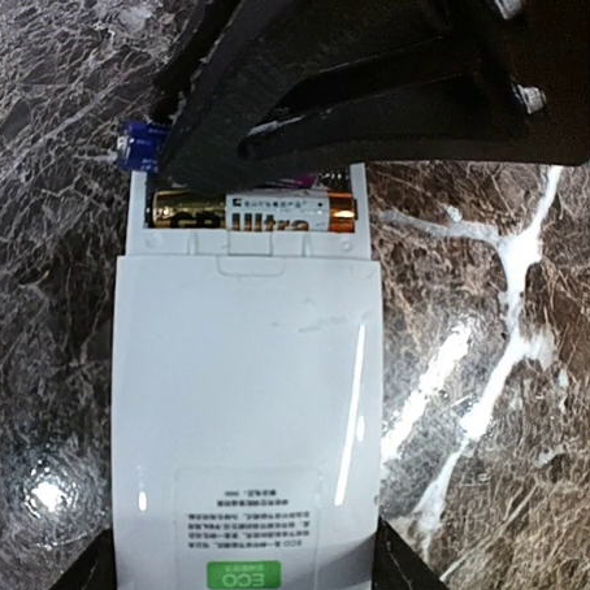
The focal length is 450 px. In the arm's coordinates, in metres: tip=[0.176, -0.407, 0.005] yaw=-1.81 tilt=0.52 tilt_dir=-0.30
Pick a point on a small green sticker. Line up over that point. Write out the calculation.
Small green sticker: at (225, 575)
Where the gripper would land: (243, 549)
Gap right in the picture ≈ -0.004 m
Gap up in the picture ≈ 0.001 m
Picture right, in the arm's axes = (cos(yaw), sin(yaw)) = (cos(-1.81), sin(-1.81)) = (-0.237, -0.972)
Picture up, in the arm's axes = (-sin(yaw), cos(yaw)) = (0.972, -0.237)
Move = gap right × picture right + gap up × picture up = -0.004 × (-0.237, -0.972) + 0.001 × (0.972, -0.237) = (0.002, 0.004) m
Target = tip + move = (0.176, -0.407) + (0.002, 0.004) = (0.178, -0.403) m
Distance to move = √(0.002² + 0.004²) = 0.004 m
Lined up to begin with (within 0.02 m)? 0.004 < 0.02, so yes
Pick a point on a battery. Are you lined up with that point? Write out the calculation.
Battery: at (257, 211)
Where the gripper would land: (243, 549)
Gap right in the picture ≈ 0.003 m
Gap up in the picture ≈ 0.075 m
Picture right, in the arm's axes = (cos(yaw), sin(yaw)) = (cos(-1.81), sin(-1.81)) = (-0.237, -0.972)
Picture up, in the arm's axes = (-sin(yaw), cos(yaw)) = (0.972, -0.237)
Move = gap right × picture right + gap up × picture up = 0.003 × (-0.237, -0.972) + 0.075 × (0.972, -0.237) = (0.072, -0.021) m
Target = tip + move = (0.176, -0.407) + (0.072, -0.021) = (0.248, -0.428) m
Distance to move = √(0.072² + (-0.021)²) = 0.075 m
Lined up (within 0.02 m)? 0.075 ≥ 0.02, so no
